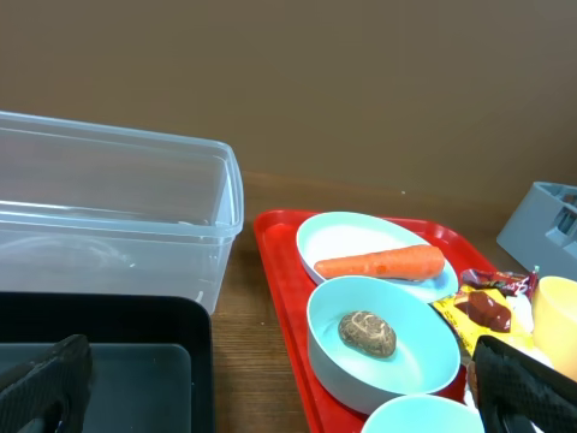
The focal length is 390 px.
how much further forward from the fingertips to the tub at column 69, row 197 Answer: 31.7 centimeters in the pointing direction.
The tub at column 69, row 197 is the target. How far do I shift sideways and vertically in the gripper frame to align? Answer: It's 23.5 centimeters left and 9.4 centimeters down in the gripper's frame.
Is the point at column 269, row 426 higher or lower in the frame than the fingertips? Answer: The point at column 269, row 426 is lower in the frame.
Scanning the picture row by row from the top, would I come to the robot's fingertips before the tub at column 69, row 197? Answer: No.
